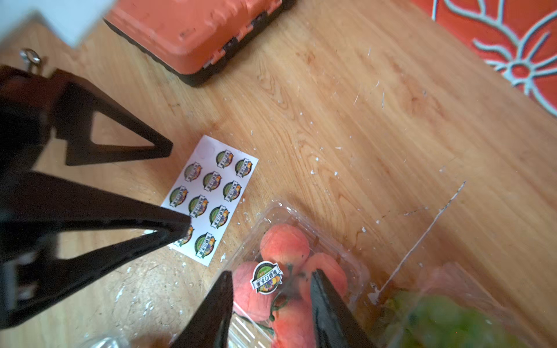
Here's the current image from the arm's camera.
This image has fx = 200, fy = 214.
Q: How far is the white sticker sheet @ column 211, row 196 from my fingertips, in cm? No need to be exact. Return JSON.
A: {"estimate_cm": 14}
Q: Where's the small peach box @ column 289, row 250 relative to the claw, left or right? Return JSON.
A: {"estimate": "right"}
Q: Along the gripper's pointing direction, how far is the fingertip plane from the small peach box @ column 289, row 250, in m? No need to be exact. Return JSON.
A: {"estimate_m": 0.06}
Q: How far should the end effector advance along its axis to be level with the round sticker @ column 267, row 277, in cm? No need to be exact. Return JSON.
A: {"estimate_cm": 4}
